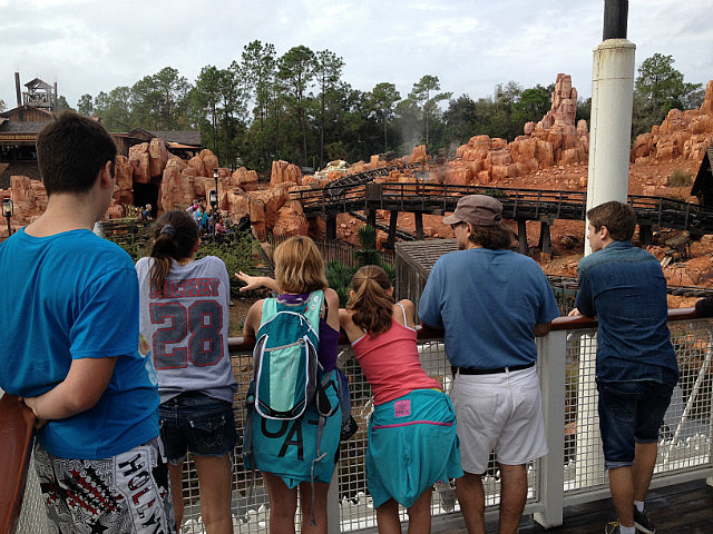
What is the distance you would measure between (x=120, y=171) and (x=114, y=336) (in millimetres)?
28007

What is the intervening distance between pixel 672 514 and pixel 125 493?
99.2 inches

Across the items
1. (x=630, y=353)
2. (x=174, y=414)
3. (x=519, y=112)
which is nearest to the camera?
(x=174, y=414)

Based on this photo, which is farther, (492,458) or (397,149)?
(397,149)

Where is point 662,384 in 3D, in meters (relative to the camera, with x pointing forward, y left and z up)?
(2.25, -1.19, -0.46)

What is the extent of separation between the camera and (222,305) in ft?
6.49

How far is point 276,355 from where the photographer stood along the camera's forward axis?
188 centimetres

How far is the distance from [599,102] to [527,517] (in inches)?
94.9

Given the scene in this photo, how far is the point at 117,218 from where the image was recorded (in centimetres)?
2264

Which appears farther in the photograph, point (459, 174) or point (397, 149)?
point (397, 149)

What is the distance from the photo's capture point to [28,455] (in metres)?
1.16

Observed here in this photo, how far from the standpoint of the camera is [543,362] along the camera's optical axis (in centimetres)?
258

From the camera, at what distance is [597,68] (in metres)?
3.41

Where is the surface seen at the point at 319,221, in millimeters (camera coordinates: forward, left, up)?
(28156, 1818, 2198)

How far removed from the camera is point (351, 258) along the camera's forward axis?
21312 millimetres

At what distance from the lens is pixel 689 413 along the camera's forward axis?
9.66 feet

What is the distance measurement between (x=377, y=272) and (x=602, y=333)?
99 cm

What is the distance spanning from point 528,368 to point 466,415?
291 millimetres

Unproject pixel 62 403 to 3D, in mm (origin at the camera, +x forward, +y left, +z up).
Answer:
(1207, 613, -285)

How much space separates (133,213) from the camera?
24.4 metres

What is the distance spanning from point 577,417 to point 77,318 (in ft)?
7.87

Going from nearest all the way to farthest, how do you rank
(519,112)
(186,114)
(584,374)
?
(584,374) → (519,112) → (186,114)

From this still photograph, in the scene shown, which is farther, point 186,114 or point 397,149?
point 186,114
